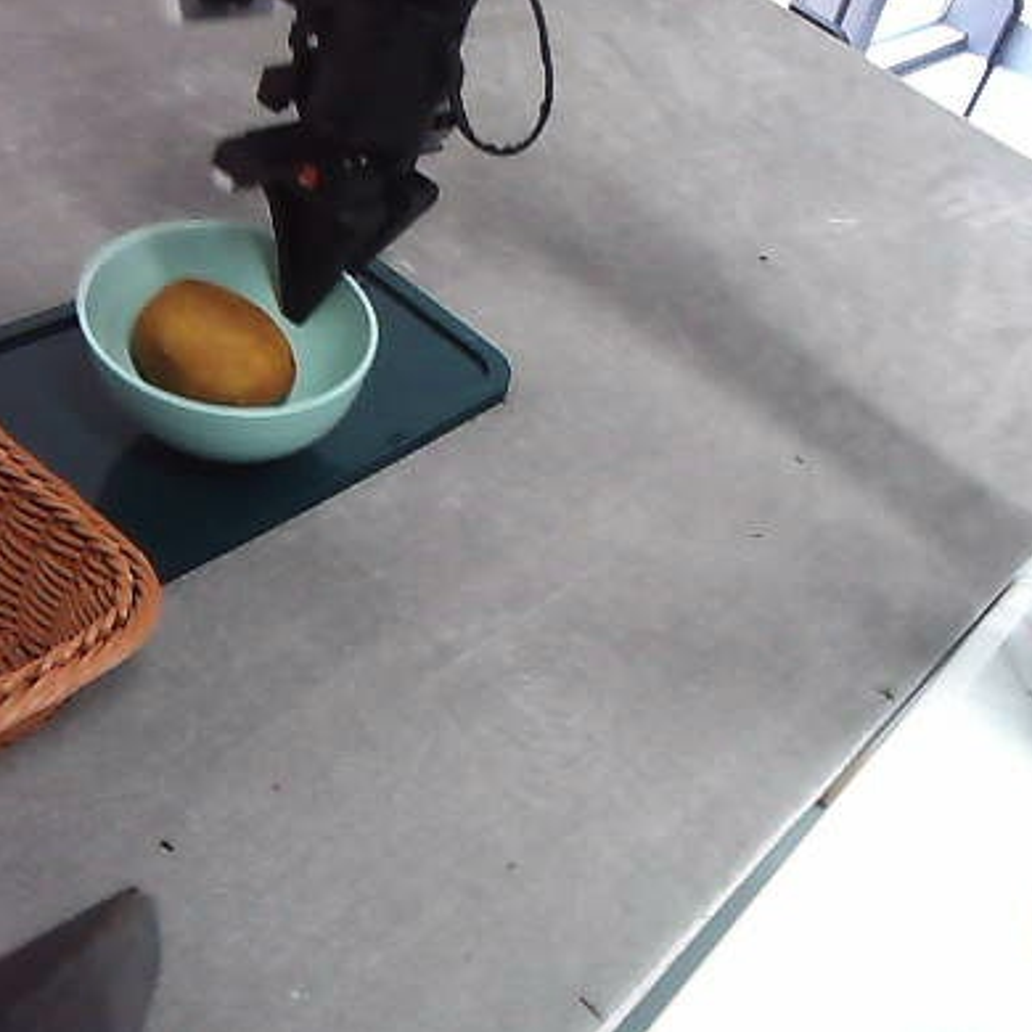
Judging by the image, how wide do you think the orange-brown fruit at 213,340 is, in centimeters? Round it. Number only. 7
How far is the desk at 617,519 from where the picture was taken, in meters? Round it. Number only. 0.59
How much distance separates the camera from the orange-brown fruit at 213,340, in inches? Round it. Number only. 20
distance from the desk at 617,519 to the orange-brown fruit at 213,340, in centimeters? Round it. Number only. 20
